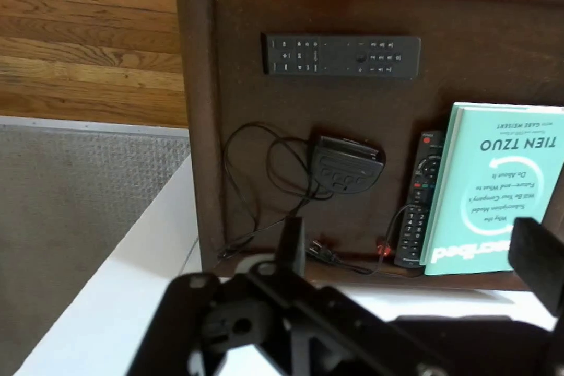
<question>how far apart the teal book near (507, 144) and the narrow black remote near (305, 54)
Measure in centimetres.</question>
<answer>26.3cm</answer>
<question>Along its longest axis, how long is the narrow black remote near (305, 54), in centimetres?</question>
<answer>17.4cm</answer>
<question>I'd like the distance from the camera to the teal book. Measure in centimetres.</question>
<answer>46.4cm</answer>
